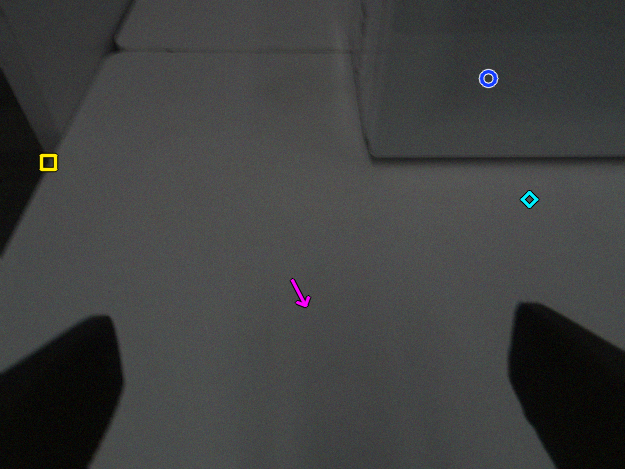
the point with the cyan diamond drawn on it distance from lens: 20 inches
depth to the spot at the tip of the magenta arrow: 17 inches
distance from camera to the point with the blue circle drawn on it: 18 inches
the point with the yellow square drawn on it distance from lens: 23 inches
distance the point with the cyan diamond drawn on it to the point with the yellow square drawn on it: 22 inches
